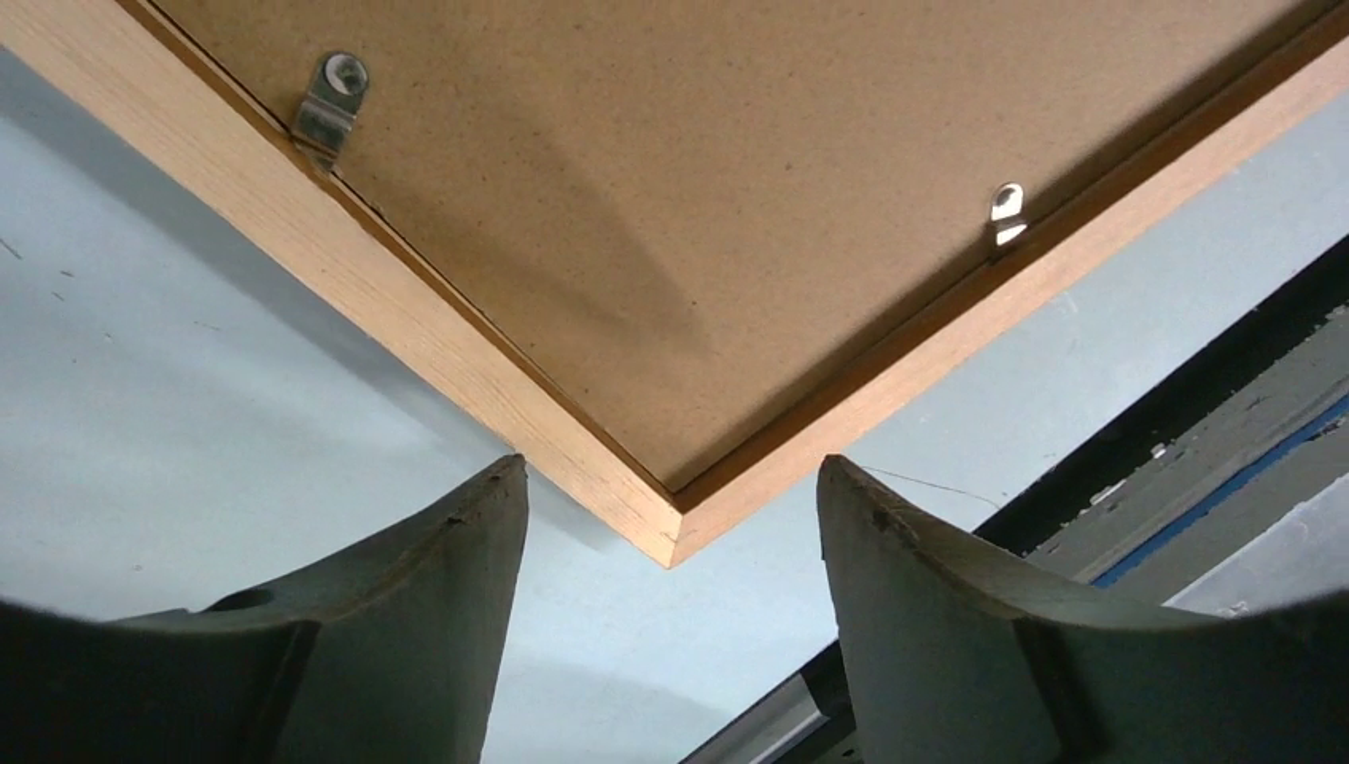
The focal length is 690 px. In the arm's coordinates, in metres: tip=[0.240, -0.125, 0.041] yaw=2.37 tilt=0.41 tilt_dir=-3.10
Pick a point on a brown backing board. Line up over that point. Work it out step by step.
Brown backing board: pixel (691, 179)
Where the gripper would land: (646, 412)
Gap right in the image ~ 0.011 m
Gap up in the image ~ 0.056 m
Image right, in the arm's axes = (cos(yaw), sin(yaw)) = (cos(2.37), sin(2.37)) = (-0.717, 0.697)
Image up, in the arm's axes = (-sin(yaw), cos(yaw)) = (-0.697, -0.717)
Move = gap right * image right + gap up * image up = 0.011 * (-0.717, 0.697) + 0.056 * (-0.697, -0.717) = (-0.047, -0.032) m
Target = tip + move = (0.240, -0.125) + (-0.047, -0.032) = (0.193, -0.157) m
Length of the move = sqrt((-0.047)**2 + (-0.032)**2) = 0.057 m
Lined up before moving (within 0.02 m)? 0.057 >= 0.02, so no
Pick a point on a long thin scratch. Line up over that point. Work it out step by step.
Long thin scratch: pixel (990, 502)
Where the gripper would land: (646, 412)
Gap right in the image ~ 0.134 m
Gap up in the image ~ -0.080 m
Image right, in the arm's axes = (cos(yaw), sin(yaw)) = (cos(2.37), sin(2.37)) = (-0.717, 0.697)
Image up, in the arm's axes = (-sin(yaw), cos(yaw)) = (-0.697, -0.717)
Move = gap right * image right + gap up * image up = 0.134 * (-0.717, 0.697) + (-0.080) * (-0.697, -0.717) = (-0.040, 0.151) m
Target = tip + move = (0.240, -0.125) + (-0.040, 0.151) = (0.200, 0.026) m
Length of the move = sqrt((-0.040)**2 + 0.151**2) = 0.156 m
Lined up before moving (within 0.02 m)? 0.156 >= 0.02, so no
